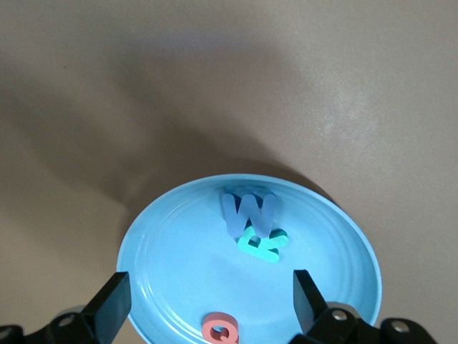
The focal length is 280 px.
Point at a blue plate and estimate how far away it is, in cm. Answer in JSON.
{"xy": [189, 272], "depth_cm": 23.1}
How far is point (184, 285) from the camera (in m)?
0.23
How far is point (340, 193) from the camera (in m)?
0.20
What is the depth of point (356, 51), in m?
0.17
